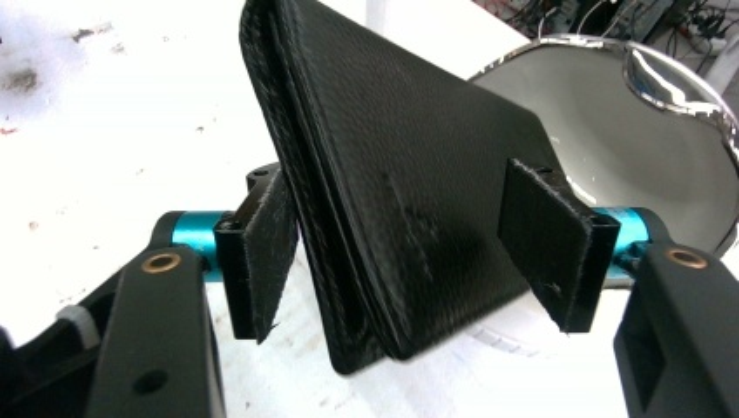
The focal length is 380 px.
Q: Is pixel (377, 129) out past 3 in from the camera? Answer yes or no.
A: yes
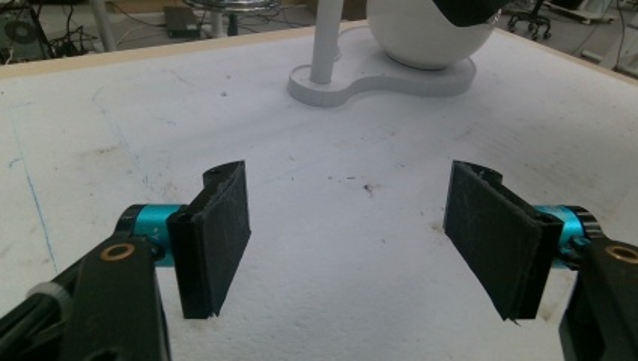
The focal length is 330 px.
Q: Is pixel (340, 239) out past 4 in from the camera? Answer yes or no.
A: yes
